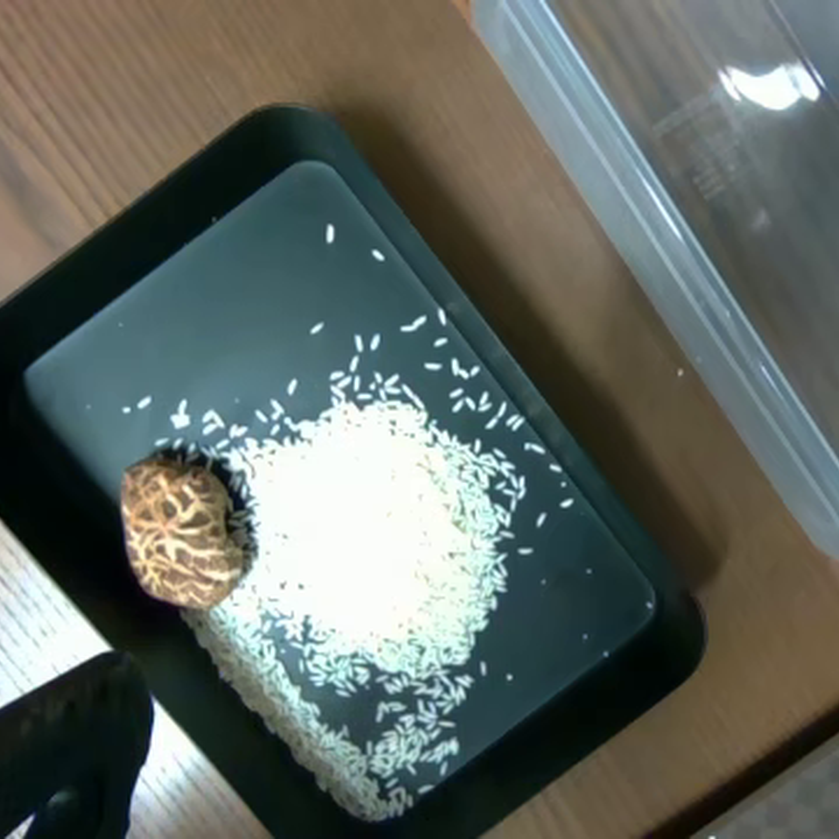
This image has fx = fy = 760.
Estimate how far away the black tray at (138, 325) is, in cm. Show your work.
Physical size: about 28.5 cm
Edge pixels: (98, 233), (528, 796)
Size in pixels = sqrt((528 - 98)^2 + (796 - 233)^2) = 708 px
Depth = focal length * physical size / size in pixels = 760 * 28.5 / 708 = 30.6 cm
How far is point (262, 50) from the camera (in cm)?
31.0
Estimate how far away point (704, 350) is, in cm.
29.2
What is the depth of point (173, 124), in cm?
30.9
